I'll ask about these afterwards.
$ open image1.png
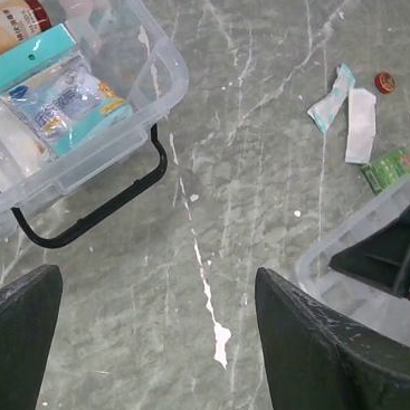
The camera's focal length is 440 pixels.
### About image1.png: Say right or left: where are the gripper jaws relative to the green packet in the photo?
Left.

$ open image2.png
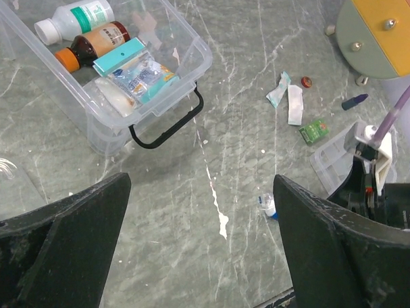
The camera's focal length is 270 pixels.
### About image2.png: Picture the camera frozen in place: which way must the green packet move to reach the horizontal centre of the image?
Left.

